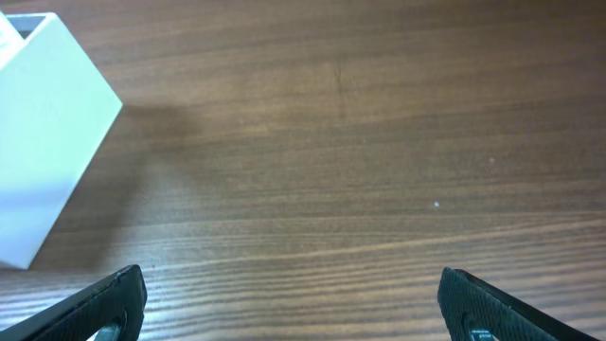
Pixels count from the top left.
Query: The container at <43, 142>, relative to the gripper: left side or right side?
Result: Left.
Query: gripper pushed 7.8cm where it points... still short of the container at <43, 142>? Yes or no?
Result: Yes.
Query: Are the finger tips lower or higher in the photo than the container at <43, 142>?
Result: Lower.
